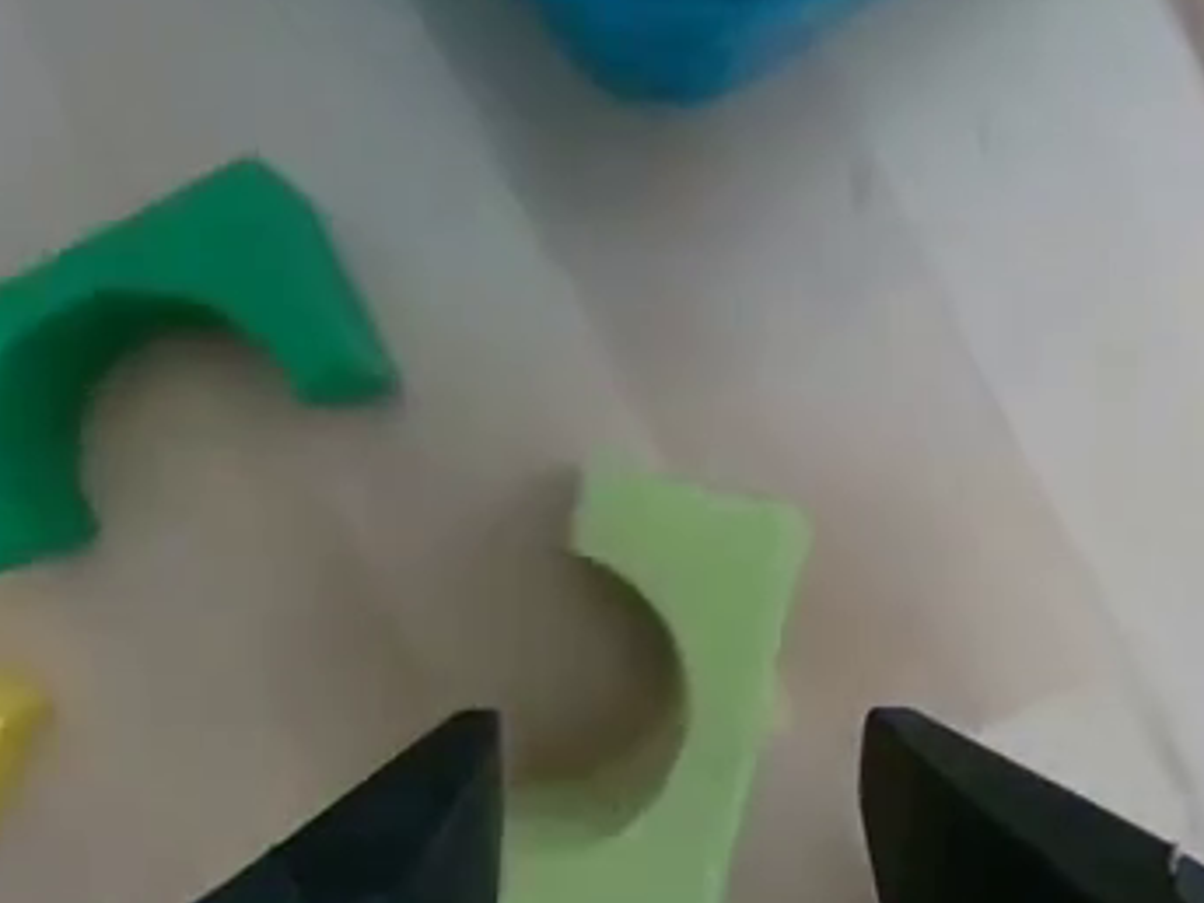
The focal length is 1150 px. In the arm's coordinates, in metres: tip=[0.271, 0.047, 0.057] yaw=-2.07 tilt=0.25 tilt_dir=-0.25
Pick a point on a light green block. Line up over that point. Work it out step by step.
Light green block: at (610, 880)
Spot straight below the gripper: (692, 684)
Offset right in the picture ≈ -0.010 m
Offset up in the picture ≈ -0.026 m
Picture right, in the arm's axes = (cos(yaw), sin(yaw)) = (cos(-2.07), sin(-2.07)) = (-0.479, -0.878)
Picture up, in the arm's axes = (-sin(yaw), cos(yaw)) = (0.878, -0.479)
Move = offset right × picture right + offset up × picture up = -0.010 × (-0.479, -0.878) + (-0.026) × (0.878, -0.479) = (-0.018, 0.021) m
New position = tip + move = (0.271, 0.047) + (-0.018, 0.021) = (0.253, 0.068) m
Distance to move = √((-0.018)² + 0.021²) = 0.028 m
Lined up to begin with (within 0.02 m)? 0.028 ≥ 0.02, so no
